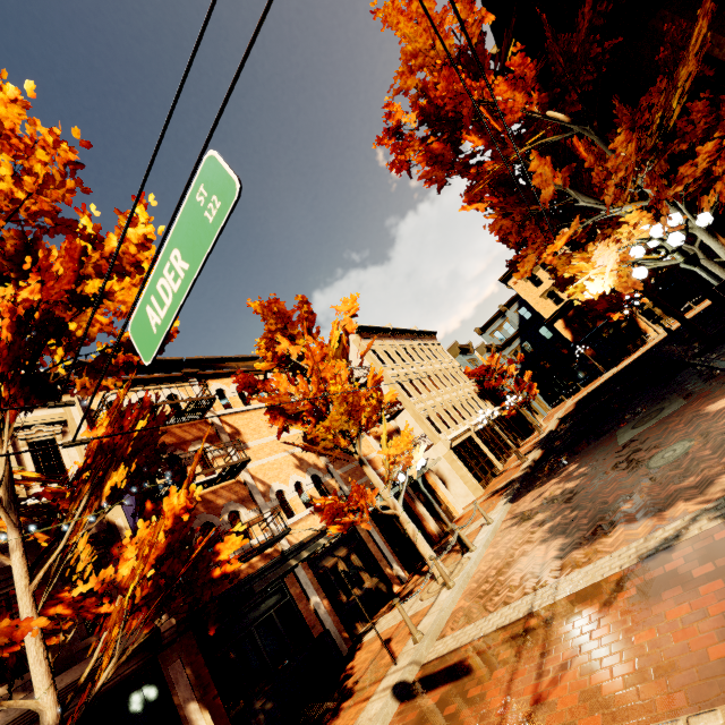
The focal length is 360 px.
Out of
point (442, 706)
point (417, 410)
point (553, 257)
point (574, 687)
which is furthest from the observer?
point (417, 410)

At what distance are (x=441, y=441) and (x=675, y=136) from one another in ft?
55.6

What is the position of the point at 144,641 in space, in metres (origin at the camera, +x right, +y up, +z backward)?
(-4.83, -6.18, -8.02)

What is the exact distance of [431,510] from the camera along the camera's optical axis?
745 inches

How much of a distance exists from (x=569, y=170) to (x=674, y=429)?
257 inches

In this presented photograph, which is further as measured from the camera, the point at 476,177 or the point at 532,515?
the point at 532,515

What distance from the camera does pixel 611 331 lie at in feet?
123

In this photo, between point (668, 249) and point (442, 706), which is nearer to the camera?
point (442, 706)

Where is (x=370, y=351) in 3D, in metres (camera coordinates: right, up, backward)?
(0.59, 0.74, -25.05)

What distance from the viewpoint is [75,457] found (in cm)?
1007

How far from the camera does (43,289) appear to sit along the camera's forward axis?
5.30 metres

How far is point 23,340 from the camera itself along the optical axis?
5.40m

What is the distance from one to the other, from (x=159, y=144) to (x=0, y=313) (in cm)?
460

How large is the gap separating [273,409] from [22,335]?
263 inches

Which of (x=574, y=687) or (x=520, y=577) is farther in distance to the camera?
(x=520, y=577)

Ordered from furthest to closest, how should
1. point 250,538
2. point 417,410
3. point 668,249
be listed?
1. point 417,410
2. point 250,538
3. point 668,249

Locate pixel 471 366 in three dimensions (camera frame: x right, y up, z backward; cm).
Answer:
(1111, -40, -3684)

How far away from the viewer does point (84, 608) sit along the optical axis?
665 cm

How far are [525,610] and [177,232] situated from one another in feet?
23.8

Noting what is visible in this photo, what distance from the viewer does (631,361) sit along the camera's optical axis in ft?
98.3

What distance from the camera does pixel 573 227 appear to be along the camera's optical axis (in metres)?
8.74

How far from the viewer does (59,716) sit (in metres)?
4.71

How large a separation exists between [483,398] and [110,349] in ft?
103
